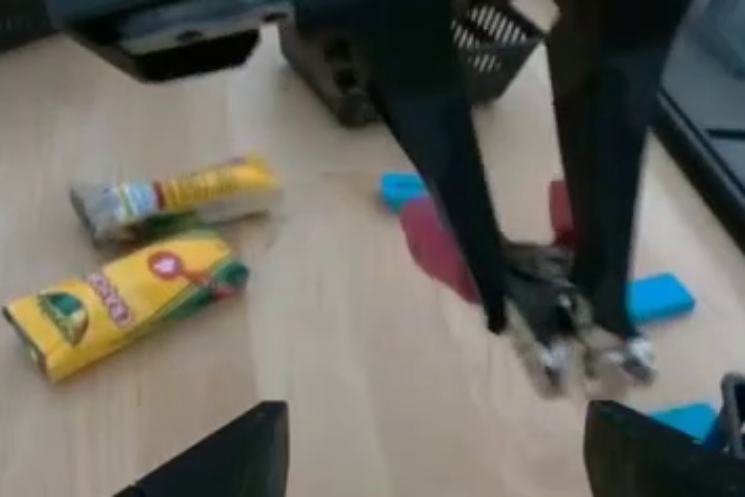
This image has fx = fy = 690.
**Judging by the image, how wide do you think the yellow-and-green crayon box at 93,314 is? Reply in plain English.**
I'd estimate 33 mm.

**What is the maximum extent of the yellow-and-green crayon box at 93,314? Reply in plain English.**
94 mm or so.

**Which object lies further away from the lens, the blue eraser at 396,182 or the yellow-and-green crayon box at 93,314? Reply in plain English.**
The more distant is the blue eraser.

